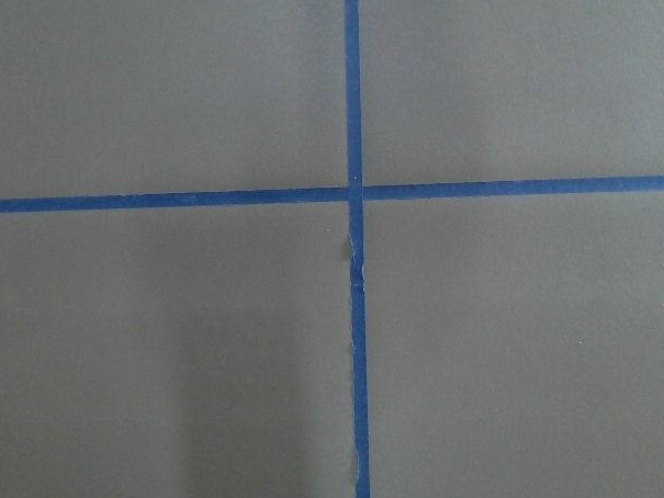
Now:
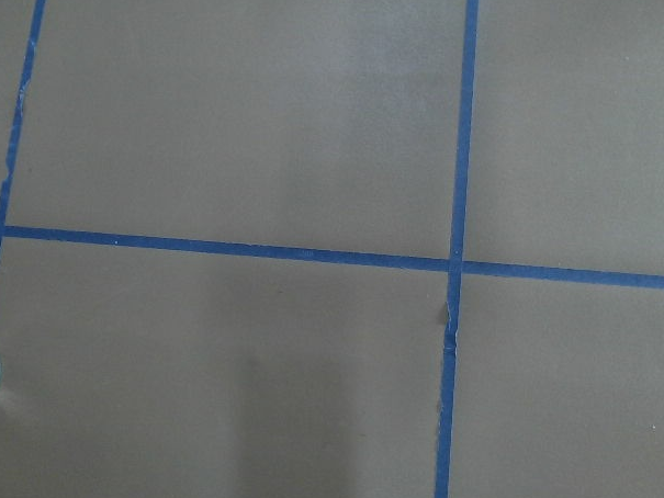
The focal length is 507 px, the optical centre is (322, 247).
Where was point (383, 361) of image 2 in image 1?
[286, 307]
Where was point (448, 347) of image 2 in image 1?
[355, 283]
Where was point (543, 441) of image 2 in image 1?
[465, 371]
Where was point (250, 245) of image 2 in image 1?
[124, 195]
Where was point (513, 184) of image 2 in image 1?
[411, 93]
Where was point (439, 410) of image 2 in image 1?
[352, 353]
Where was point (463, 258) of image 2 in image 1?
[363, 183]
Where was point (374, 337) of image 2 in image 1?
[274, 282]
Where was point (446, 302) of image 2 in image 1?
[348, 234]
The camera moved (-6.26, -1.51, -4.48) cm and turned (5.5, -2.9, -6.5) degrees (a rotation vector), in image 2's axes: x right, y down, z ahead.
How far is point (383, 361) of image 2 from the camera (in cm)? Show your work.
In image 1: (286, 307)
Lens distortion: small
Corrected for the turn = (286, 307) rotated by (-5.5, 2.9, 6.5) degrees = (302, 354)
Disparity in x = 302 − 383 = -81 px
Pixels from centre = 302 − 322 = -20 px
Depth = (focal length × move right − pixels from centre × move ahead) / disparity = (507 × (-6.26) − (-20) × (-4.48)) / (-81) = (-3173.82 − 89.6) / (-81) = -3263.42 / (-81) = 40.3 cm
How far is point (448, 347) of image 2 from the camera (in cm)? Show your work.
In image 1: (355, 283)
Lens distortion: small
Corrected for the turn = (355, 283) rotated by (-5.5, 2.9, 6.5) degrees = (374, 338)
Disparity in x = 374 − 448 = -74 px
Pixels from centre = 374 − 322 = 52 px
Depth = (focal length × move right − pixels from centre × move ahead) / disparity = (507 × (-6.26) − 52 × (-4.48)) / (-74) = (-3173.82 − (-232.96)) / (-74) = -2940.86 / (-74) = 39.7 cm
